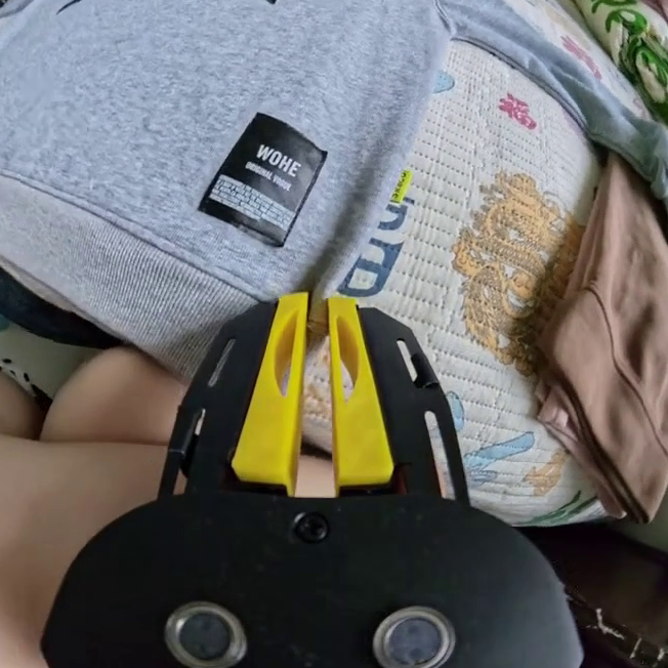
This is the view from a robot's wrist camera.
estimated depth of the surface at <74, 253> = 19.7 centimeters
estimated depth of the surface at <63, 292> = 20.5 centimeters
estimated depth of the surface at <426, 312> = 28.0 centimeters
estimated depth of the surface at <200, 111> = 21.2 centimeters
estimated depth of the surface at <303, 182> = 24.4 centimeters
